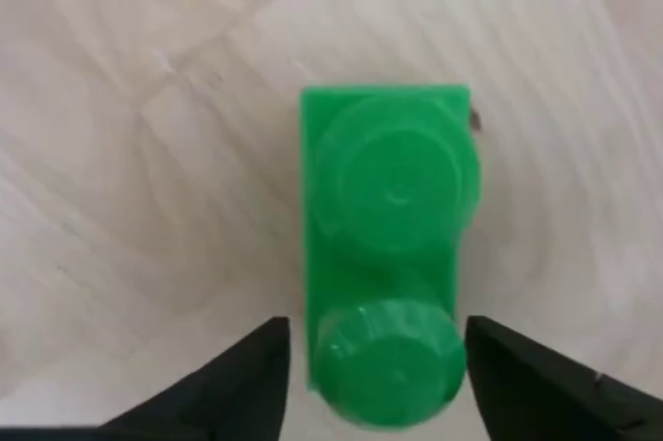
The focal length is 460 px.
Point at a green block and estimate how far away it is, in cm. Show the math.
Position in the image: (392, 181)
Edges: (389, 87), (397, 427)
Apparent size = √((397 - 389)² + (427 - 87)²) = 340 px
Actual size ≈ 6.1 cm
Distance from the camera = focal length × actual size / apparent size = 460 × 6.1 / 340 = 8.3 cm
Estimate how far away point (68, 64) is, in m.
0.10
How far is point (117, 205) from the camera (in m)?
0.10
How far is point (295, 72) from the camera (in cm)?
9.7
